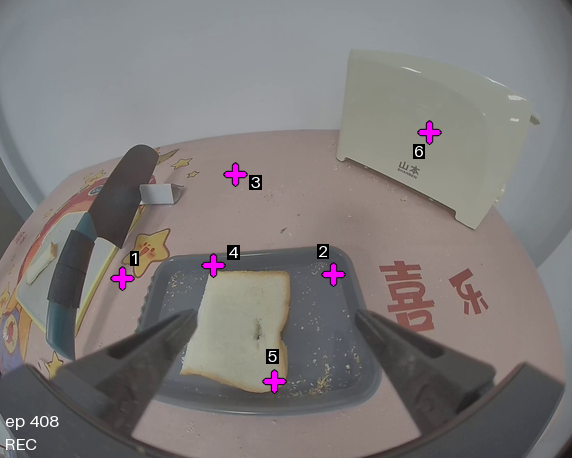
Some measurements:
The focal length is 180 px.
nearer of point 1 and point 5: Point 5
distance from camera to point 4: 13.9 cm
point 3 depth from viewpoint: 24.8 cm
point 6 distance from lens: 14.7 cm
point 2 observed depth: 13.3 cm
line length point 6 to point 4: 25.2 cm
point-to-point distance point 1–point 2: 19.7 cm
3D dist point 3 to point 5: 24.3 cm
